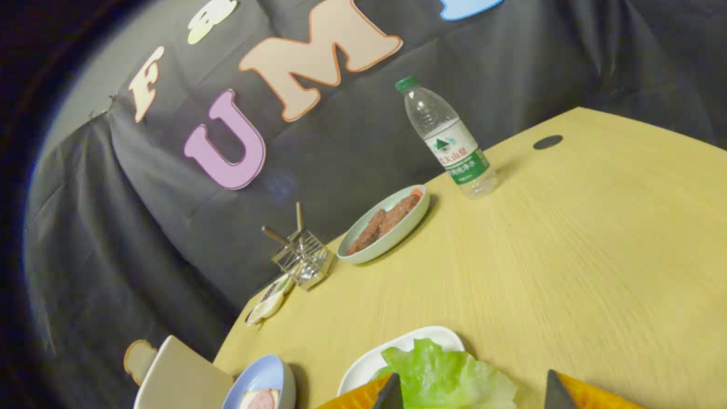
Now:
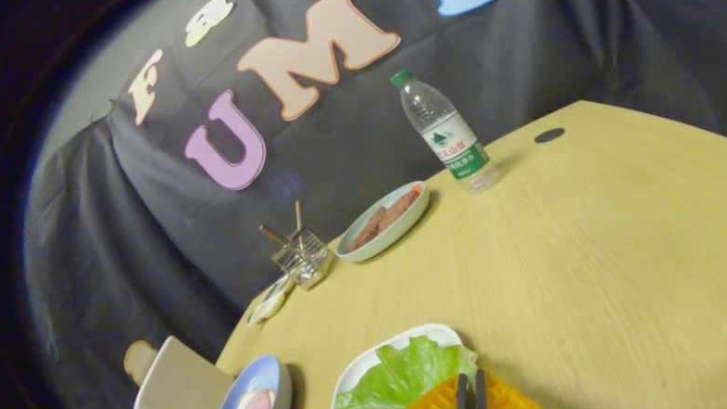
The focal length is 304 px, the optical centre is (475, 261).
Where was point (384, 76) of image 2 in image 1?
[387, 80]
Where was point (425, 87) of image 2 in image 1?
[429, 93]
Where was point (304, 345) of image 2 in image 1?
[305, 345]
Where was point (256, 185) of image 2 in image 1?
[255, 185]
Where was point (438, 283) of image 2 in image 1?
[440, 286]
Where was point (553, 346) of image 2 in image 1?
[552, 347]
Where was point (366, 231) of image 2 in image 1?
[366, 233]
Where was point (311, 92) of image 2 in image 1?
[313, 93]
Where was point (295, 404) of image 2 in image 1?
[299, 403]
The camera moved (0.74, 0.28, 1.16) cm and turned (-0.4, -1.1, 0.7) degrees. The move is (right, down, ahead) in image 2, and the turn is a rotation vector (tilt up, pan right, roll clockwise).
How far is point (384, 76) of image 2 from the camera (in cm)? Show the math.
Same point in image 1: (387, 80)
Lens distortion: too large to triangulate
Depth ≈ 60.0 cm
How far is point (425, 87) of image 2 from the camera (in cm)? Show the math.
Same point in image 1: (429, 93)
Lens distortion: too large to triangulate
Depth ≈ 35.4 cm
